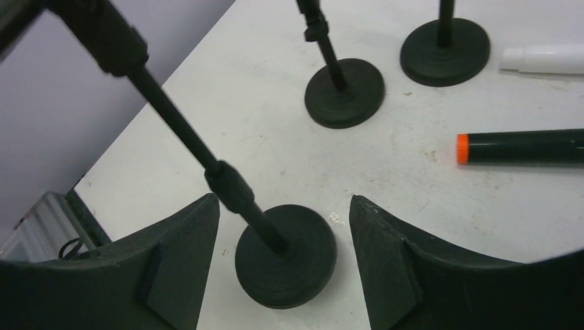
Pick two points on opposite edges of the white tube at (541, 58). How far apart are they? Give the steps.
Real span ≈ 2.9 cm
Edges: (541, 45), (541, 72)
Span in pixels = 72 − 45 = 27 px
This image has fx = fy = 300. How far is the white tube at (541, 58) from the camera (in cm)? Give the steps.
Depth = focal length × real span ÷ span in pixels = 300 × 2.9 ÷ 27 = 32.2 cm
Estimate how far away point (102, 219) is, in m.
0.51
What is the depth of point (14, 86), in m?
0.48
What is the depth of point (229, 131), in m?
0.49
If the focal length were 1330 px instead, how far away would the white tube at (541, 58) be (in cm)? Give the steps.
Depth = focal length × real span ÷ span in pixels = 1330 × 2.9 ÷ 27 = 142.9 cm
